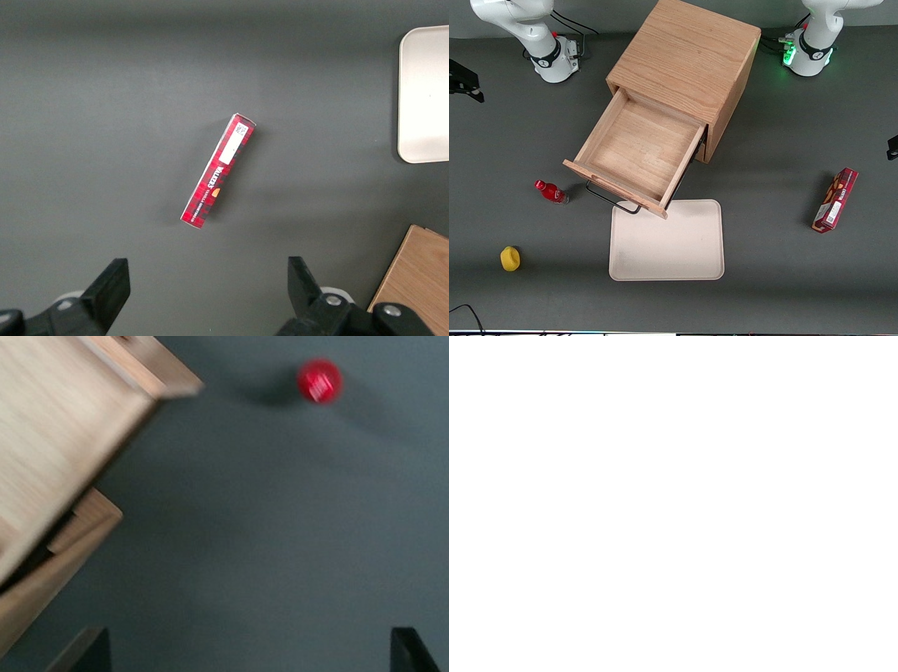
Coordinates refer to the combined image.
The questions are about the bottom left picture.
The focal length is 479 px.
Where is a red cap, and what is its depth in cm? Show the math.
Pixel: (320, 380)
Edge pixels: (297, 380), (341, 380)
Apparent size = 341 - 297 = 44 px
Physical size: about 5.0 cm
Distance = focal length * physical size / apparent size = 479 * 5.0 / 44 = 54.4 cm
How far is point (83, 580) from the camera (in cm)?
75.7
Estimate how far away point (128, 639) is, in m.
0.78
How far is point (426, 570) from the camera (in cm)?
72.2
